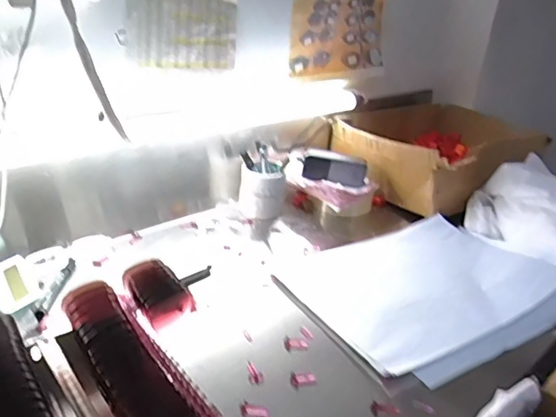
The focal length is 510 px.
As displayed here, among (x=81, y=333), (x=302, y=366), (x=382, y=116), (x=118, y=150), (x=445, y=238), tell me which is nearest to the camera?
(x=81, y=333)

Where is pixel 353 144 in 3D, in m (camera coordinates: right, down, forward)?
(0.162, -0.136, 1.080)

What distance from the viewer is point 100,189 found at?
33.47 inches

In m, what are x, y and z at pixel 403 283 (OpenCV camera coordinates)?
(0.198, 0.118, 0.797)

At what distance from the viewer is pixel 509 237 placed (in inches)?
35.18

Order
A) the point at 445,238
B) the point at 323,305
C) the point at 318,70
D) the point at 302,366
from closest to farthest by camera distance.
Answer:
the point at 302,366, the point at 323,305, the point at 445,238, the point at 318,70

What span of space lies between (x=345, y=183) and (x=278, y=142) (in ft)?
0.66

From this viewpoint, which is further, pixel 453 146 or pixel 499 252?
pixel 453 146

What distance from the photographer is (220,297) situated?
29.15 inches

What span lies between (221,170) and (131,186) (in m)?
0.22

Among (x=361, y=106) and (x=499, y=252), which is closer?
(x=499, y=252)

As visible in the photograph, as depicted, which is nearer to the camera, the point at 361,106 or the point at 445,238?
the point at 445,238

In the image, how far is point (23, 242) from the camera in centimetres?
78.7

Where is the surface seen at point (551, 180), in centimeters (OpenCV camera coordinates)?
(49.7, -5.1, 91.7)

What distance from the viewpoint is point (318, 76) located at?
1.07 meters

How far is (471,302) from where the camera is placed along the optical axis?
0.78 meters

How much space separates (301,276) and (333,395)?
9.26 inches

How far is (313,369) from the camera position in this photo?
2.027ft

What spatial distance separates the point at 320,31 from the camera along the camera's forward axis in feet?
3.37

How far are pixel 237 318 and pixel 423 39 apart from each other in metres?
1.12

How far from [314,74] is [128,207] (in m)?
0.47

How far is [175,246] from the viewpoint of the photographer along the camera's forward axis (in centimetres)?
85.5

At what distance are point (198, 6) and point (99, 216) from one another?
38.8cm
